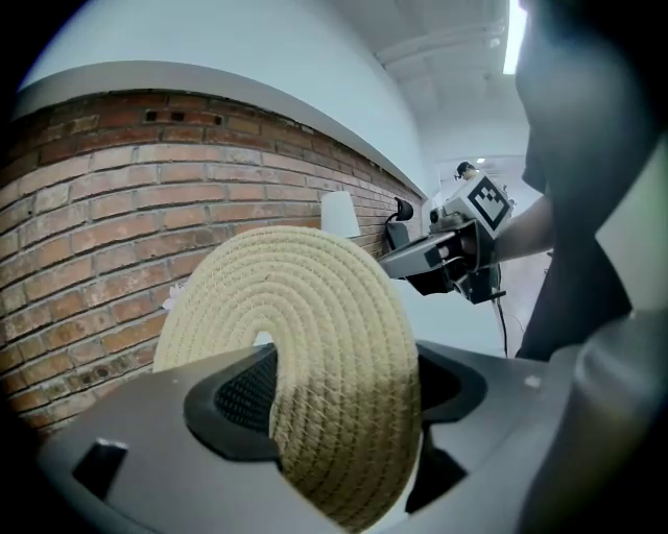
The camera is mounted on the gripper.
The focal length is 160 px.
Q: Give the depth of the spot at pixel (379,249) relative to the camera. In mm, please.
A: It's roughly 1138 mm from the lens.
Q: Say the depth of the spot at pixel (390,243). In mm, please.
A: About 1004 mm from the camera.
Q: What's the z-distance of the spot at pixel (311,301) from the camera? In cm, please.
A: The camera is 8.2 cm from the spot at pixel (311,301).
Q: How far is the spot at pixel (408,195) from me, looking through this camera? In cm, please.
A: Close to 176.9 cm.
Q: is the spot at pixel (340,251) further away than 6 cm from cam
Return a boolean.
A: True
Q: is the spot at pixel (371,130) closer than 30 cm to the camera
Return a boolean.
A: False
